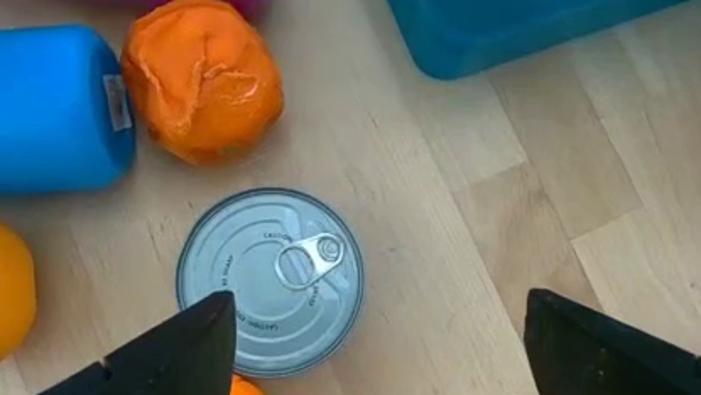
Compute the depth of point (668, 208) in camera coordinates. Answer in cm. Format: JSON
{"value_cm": 30.4}
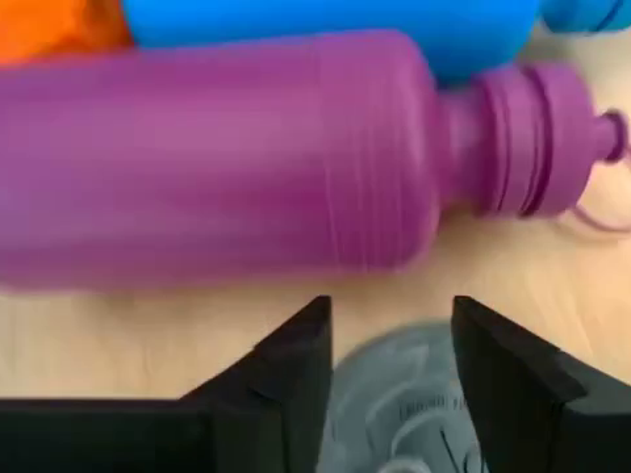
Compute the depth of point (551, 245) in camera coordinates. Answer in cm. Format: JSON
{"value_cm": 16.5}
